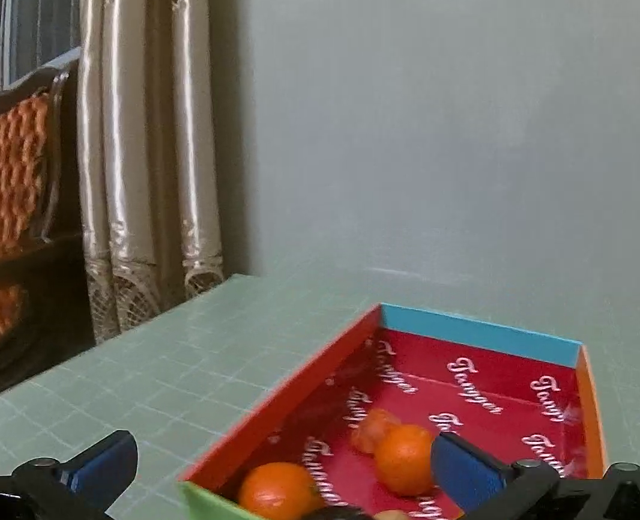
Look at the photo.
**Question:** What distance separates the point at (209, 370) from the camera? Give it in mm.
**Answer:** Roughly 354 millimeters.

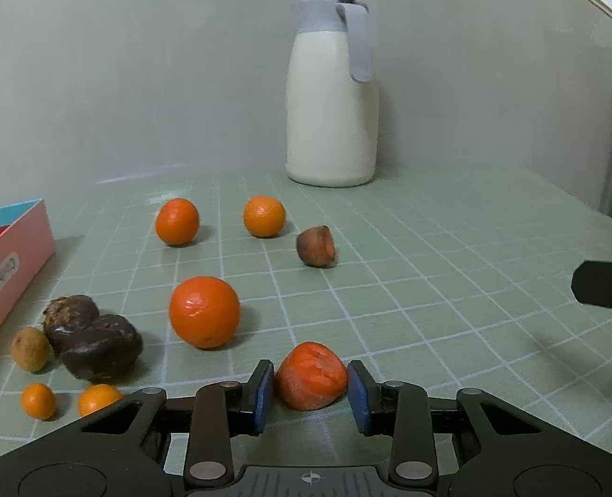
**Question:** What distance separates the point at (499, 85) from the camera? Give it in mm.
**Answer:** Roughly 559 millimeters.

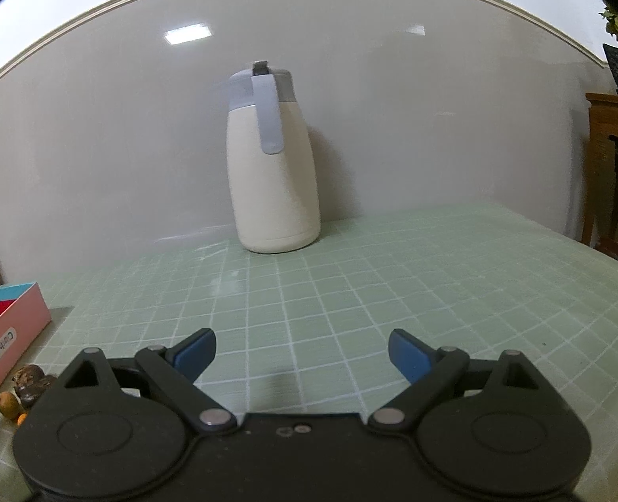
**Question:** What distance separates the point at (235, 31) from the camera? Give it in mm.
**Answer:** Roughly 399 millimeters.

